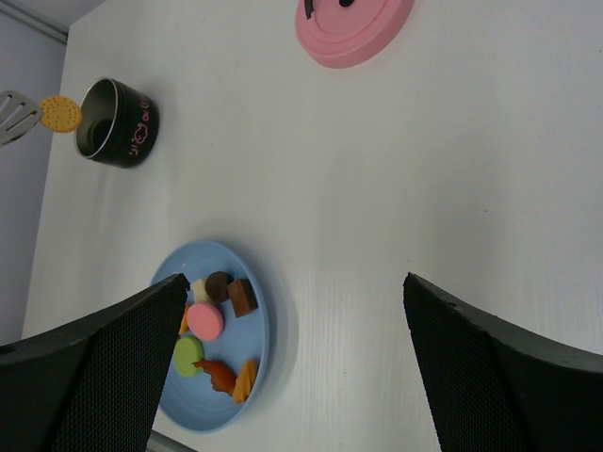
Q1. does the lunch box at pixel (x=119, y=126) exceed 8 inches in distance from the camera
(Y/N)
A1. Y

Q2. does the pink lid at pixel (x=352, y=24) exceed 8.8 inches in distance from the camera
(Y/N)
A2. Y

Q3. does the blue plate at pixel (x=202, y=400) exceed 10 inches in distance from the camera
(Y/N)
A3. Y

Q4. does the spot at (x=73, y=250) exceed 40 inches in distance from the camera
(Y/N)
A4. N

